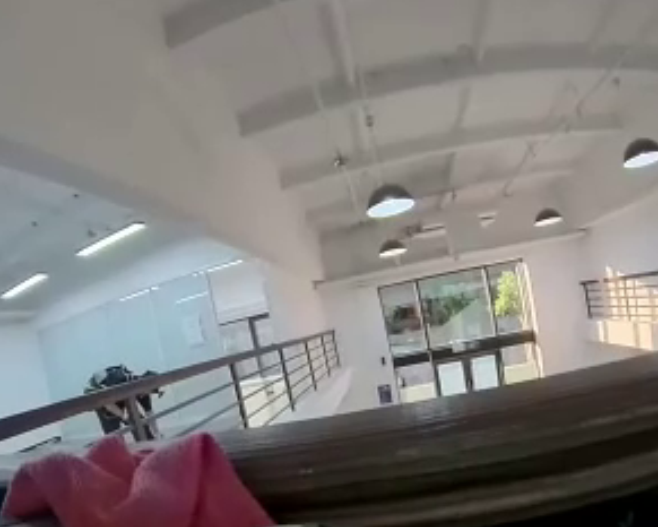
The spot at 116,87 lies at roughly 7 ft from the camera.
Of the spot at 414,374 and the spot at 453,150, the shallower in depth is the spot at 453,150.
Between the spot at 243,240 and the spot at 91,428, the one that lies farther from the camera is the spot at 91,428.
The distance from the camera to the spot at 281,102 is 13 ft.
